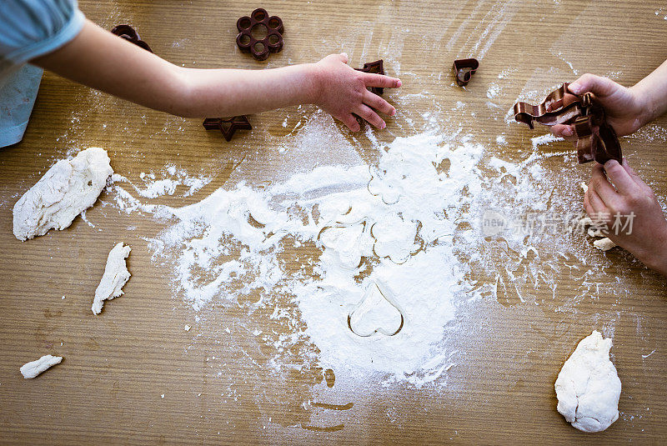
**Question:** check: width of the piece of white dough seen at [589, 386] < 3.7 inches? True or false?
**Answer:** True.

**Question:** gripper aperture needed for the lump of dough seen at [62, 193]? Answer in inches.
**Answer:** 2.2

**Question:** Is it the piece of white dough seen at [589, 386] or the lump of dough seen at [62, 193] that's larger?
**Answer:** lump of dough

